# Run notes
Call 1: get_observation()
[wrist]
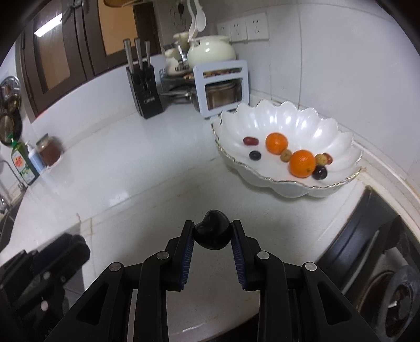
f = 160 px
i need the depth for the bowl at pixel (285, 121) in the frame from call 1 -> 34.1 centimetres
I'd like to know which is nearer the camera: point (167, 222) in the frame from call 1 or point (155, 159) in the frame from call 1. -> point (167, 222) in the frame from call 1
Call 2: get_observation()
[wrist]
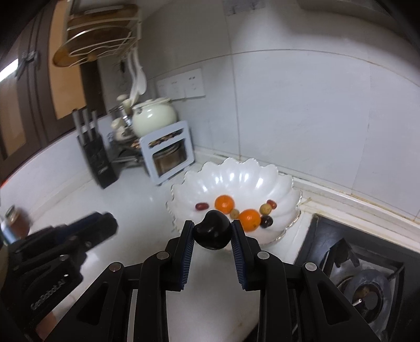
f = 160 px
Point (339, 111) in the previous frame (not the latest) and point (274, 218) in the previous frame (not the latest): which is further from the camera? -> point (339, 111) in the previous frame (not the latest)
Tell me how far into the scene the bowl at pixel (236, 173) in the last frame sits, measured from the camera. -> 43.7 centimetres
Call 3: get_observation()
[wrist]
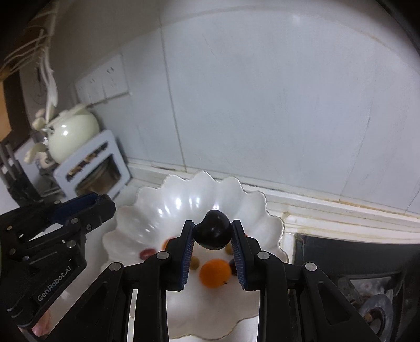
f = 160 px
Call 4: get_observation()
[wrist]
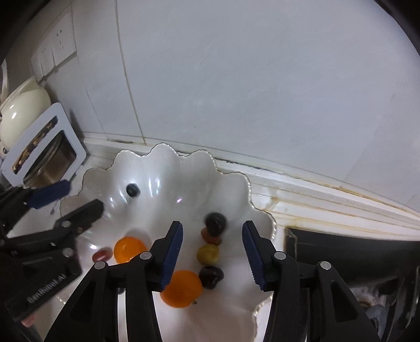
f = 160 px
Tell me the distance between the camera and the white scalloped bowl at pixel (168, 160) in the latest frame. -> 22.3 centimetres
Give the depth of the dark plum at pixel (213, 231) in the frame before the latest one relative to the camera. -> 10.6 centimetres
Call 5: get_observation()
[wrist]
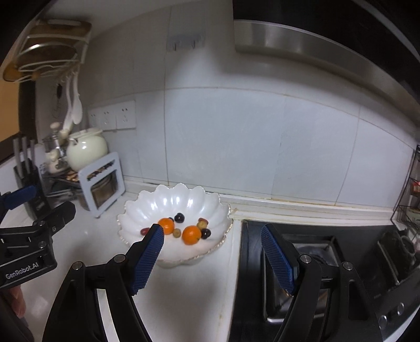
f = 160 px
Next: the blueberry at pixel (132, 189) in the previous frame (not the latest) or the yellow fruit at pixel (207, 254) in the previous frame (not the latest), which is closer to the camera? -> the yellow fruit
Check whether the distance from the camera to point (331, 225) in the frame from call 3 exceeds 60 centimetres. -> nope
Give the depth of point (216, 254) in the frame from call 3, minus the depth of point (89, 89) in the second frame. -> -28.6 centimetres
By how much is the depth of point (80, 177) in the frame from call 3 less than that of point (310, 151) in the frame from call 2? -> 6.0 centimetres
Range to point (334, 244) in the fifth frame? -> 29.3 centimetres
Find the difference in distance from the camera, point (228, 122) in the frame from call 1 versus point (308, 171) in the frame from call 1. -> 9.5 centimetres
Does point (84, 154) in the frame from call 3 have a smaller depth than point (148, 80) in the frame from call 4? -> nope
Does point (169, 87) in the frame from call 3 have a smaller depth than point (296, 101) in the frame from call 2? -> yep
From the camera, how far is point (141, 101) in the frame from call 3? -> 28.1 centimetres
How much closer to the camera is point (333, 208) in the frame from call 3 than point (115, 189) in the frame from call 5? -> 26.0 centimetres
